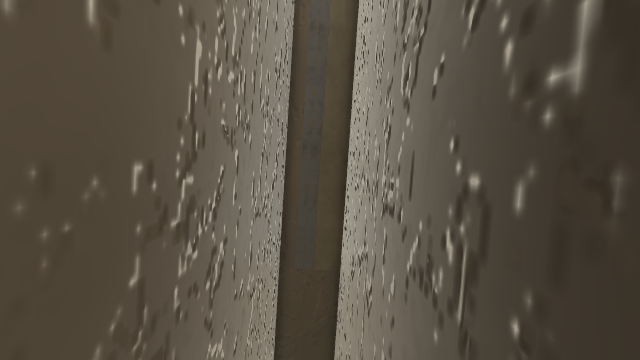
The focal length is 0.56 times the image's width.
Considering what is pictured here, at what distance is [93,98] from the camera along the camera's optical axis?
0.612 feet

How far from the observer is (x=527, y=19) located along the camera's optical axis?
0.149 meters

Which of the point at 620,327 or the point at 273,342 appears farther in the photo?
the point at 273,342

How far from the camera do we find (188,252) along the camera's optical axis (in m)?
0.339

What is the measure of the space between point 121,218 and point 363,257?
1.504 feet

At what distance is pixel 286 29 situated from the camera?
3.178 ft

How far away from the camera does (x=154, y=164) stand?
25.9 centimetres

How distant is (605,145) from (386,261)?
32.8 cm

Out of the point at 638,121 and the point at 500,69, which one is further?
the point at 500,69

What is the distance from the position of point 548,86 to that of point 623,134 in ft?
0.134

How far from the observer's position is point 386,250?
41.9 cm

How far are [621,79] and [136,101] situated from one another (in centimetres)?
23.8

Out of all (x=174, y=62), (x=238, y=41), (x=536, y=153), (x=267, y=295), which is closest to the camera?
(x=536, y=153)

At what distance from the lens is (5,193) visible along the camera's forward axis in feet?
0.453

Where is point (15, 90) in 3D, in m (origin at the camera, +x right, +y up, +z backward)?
(-0.117, 0.034, -0.140)

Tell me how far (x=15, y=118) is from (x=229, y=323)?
45.0cm

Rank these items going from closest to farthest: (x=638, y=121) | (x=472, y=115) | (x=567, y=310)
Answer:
(x=638, y=121) → (x=567, y=310) → (x=472, y=115)

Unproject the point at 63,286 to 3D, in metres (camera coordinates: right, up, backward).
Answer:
(-0.123, -0.051, -0.173)

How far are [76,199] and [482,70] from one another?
21.6 centimetres

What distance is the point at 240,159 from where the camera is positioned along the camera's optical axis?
1.732 ft

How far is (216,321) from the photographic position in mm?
454

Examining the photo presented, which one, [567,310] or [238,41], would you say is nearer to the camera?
[567,310]

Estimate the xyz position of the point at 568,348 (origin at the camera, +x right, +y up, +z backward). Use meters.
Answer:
(0.077, -0.052, -0.113)
